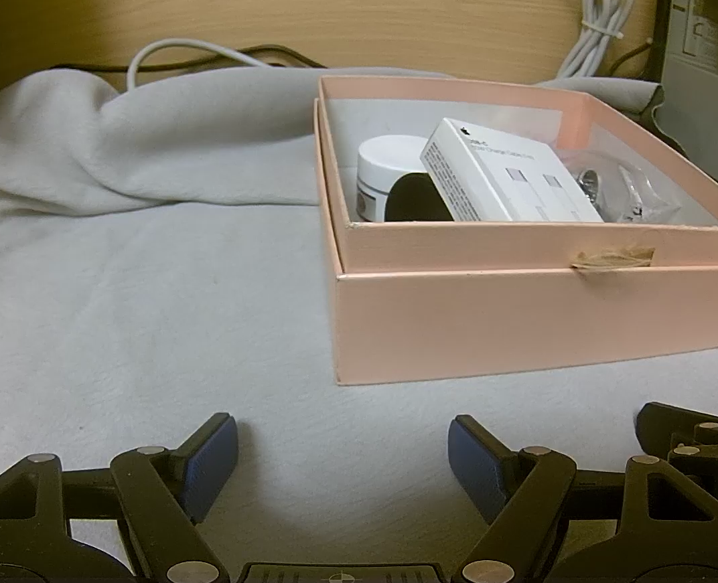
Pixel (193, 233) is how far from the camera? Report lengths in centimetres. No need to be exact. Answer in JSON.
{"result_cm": 27}
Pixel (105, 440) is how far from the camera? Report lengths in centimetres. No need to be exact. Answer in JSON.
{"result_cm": 15}
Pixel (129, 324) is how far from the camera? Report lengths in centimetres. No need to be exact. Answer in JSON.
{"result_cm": 21}
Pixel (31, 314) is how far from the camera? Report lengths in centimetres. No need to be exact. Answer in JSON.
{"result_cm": 21}
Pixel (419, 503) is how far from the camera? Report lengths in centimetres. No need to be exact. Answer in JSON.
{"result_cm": 14}
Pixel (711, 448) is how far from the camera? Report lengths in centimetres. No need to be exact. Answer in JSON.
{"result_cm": 11}
